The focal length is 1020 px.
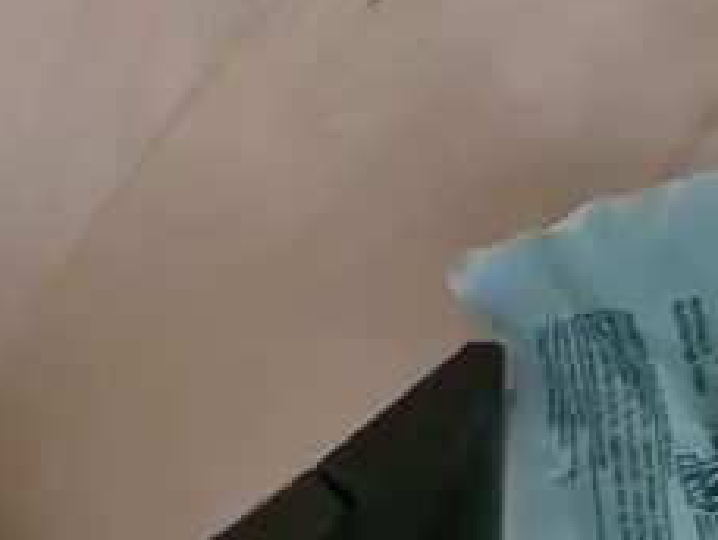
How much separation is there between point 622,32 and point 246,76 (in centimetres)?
4.6

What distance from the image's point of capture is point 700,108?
10.5cm

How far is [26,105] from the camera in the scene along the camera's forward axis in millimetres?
138

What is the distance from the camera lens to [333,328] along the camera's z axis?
12.9 centimetres

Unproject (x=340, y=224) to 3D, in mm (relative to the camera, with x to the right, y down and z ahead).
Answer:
(-2, -6, 125)

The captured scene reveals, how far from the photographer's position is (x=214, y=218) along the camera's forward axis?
0.132m

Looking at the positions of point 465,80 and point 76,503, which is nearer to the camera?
point 465,80

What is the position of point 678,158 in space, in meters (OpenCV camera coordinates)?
(0.035, -0.012, 0.106)

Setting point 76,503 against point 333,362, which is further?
point 76,503

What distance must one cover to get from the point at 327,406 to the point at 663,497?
1.76 inches

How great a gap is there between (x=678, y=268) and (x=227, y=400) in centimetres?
6.3

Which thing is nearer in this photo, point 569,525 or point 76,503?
point 569,525

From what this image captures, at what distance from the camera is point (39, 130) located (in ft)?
0.455

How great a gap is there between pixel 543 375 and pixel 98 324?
64 millimetres

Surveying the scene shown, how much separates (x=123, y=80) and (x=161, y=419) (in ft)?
0.148

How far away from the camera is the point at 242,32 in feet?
0.406

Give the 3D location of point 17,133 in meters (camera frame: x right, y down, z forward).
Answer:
(-0.044, -0.018, 0.140)

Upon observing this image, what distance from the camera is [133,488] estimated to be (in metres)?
0.147

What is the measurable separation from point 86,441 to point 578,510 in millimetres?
72

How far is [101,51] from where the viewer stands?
0.433 ft

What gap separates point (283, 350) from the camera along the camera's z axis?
0.435 ft
